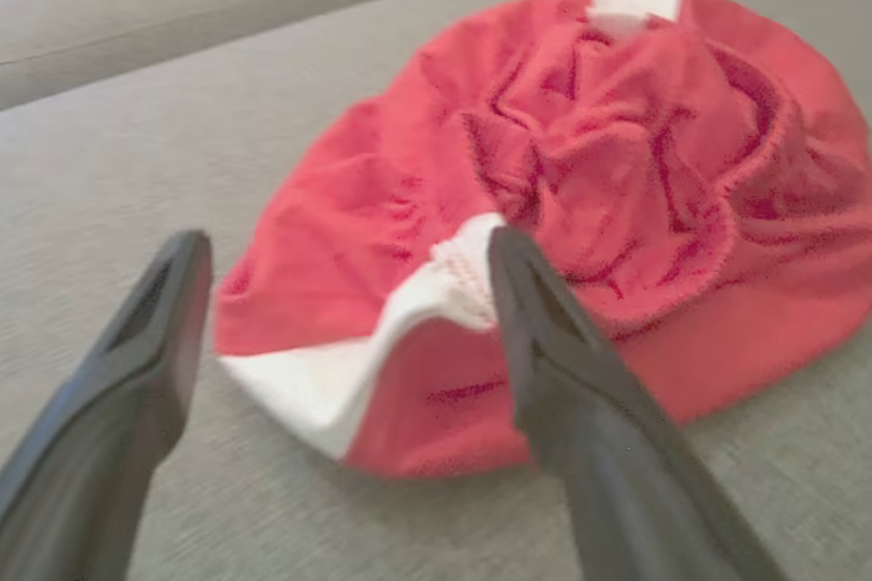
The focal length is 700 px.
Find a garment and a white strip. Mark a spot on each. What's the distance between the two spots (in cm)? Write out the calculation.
Garment: at (616, 116), depth ≈ 18.6 cm
White strip: at (623, 5), depth ≈ 26.0 cm
Offset in the image plane ≈ 5.9 cm
Depth offset = 26.0 - 18.6 = 7.4 cm
Straight-line distance = sqrt(offset in the image plane^2 + depth offset^2) = sqrt(5.9^2 + 7.4^2) = 9.5 cm
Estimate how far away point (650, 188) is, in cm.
18.3
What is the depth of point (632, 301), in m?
0.172
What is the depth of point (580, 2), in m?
0.264
